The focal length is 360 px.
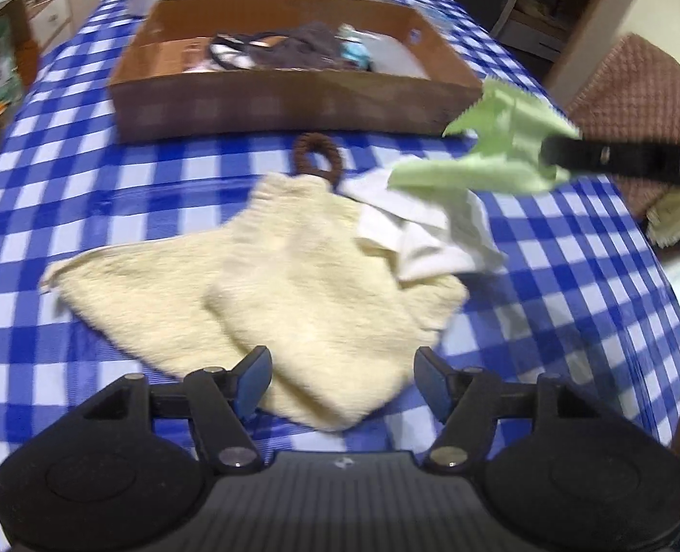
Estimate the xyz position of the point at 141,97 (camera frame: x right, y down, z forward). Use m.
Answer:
(-0.157, -0.139, 0.228)

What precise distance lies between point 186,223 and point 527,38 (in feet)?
11.859

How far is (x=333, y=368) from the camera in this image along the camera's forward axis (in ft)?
0.583

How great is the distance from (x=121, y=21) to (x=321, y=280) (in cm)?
56.2

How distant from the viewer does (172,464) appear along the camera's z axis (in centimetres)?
5.4

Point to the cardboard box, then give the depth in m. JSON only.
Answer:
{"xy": [296, 99], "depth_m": 0.270}

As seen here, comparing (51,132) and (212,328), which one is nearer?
(212,328)

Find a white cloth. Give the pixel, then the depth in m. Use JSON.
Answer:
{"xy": [426, 235], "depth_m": 0.205}

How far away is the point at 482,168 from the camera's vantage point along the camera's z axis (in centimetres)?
18.3

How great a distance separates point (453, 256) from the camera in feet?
0.674

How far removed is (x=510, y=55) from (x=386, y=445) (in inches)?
27.15

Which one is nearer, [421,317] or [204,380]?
[204,380]

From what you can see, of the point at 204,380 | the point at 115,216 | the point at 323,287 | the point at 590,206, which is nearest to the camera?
the point at 204,380

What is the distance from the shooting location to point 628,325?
0.911 ft

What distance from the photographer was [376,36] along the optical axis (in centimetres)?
36.5

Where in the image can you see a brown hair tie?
(317,160)

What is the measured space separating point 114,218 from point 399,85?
0.834 ft

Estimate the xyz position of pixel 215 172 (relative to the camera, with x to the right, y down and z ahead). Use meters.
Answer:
(-0.099, -0.081, 0.266)

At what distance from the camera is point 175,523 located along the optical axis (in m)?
0.042

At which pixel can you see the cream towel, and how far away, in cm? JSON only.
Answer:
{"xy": [276, 293], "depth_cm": 19.5}

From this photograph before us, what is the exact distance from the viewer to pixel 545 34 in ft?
8.034
